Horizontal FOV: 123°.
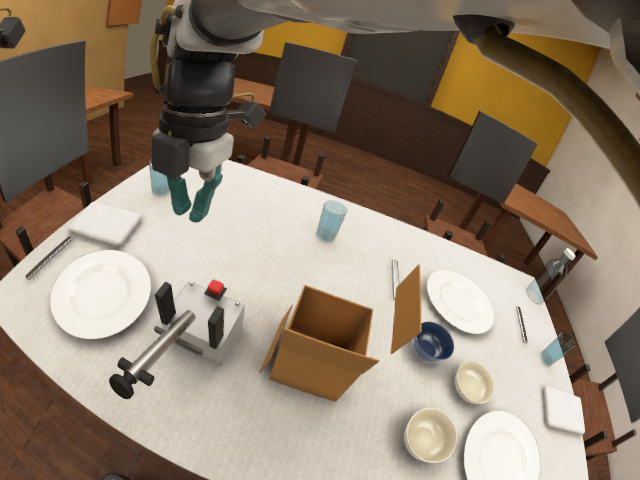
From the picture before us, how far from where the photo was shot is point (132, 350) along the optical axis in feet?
1.588

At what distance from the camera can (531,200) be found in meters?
2.206

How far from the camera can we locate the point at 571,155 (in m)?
2.781

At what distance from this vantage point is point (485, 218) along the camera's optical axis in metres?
3.352

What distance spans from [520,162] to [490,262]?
0.818 m

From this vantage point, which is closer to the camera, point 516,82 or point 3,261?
point 3,261

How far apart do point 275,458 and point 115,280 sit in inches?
20.56

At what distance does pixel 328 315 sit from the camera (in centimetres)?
58.6

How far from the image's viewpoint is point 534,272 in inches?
106.41

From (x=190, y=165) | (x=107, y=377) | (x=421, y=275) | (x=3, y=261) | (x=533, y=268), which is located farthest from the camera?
(x=533, y=268)

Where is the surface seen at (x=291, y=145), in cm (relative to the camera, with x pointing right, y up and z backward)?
(-22.5, 74.8, -226.6)

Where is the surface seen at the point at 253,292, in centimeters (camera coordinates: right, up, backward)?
(-15.9, -12.5, -69.1)

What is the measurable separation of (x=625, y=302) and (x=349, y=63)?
2.885 metres

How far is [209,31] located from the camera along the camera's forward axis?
14.1 centimetres

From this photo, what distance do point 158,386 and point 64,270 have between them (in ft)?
1.259

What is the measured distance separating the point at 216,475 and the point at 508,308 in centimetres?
100.9

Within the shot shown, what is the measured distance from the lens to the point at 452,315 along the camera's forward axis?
30.75 inches

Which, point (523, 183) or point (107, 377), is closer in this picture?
point (107, 377)

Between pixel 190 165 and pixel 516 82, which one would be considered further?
pixel 516 82

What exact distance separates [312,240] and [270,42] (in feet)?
12.098

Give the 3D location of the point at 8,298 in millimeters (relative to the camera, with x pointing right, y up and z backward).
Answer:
(-751, -141, -423)

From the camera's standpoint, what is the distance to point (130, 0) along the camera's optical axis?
2.290m

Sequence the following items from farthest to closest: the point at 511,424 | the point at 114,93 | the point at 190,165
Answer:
the point at 114,93 > the point at 511,424 > the point at 190,165
